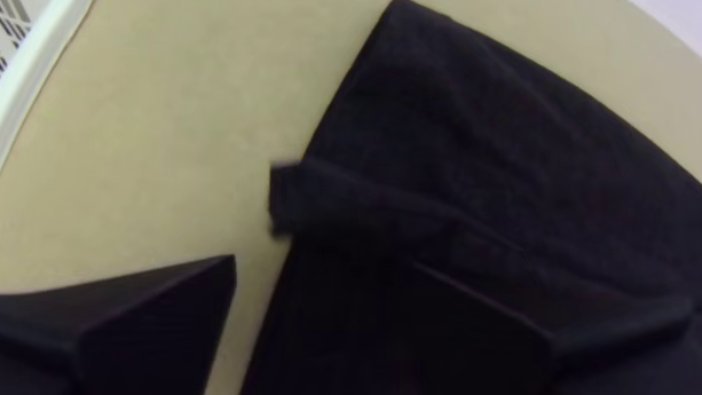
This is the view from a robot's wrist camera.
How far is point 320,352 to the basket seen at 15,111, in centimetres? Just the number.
16.6

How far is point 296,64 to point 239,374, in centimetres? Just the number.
12.6

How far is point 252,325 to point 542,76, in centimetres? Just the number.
16.4

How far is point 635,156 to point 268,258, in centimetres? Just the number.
18.0

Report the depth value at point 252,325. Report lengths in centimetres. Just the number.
13.1

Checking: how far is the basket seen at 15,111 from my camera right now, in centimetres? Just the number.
12.7

